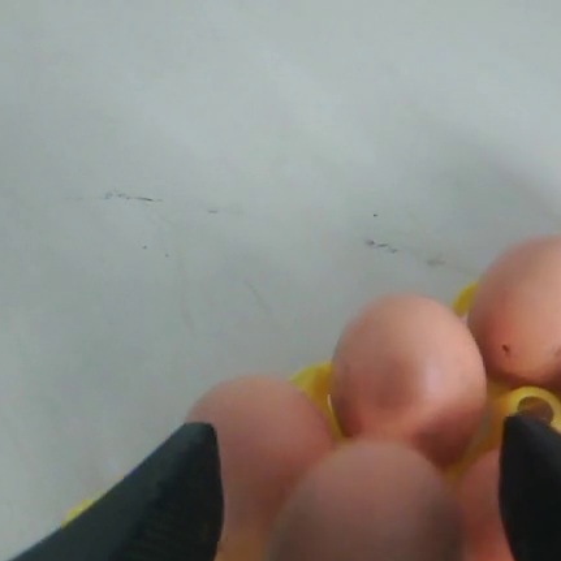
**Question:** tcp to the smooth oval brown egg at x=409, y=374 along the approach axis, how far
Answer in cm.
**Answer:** 3.6 centimeters

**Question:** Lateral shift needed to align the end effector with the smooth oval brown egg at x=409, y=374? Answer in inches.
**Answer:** Right: 0.5 inches

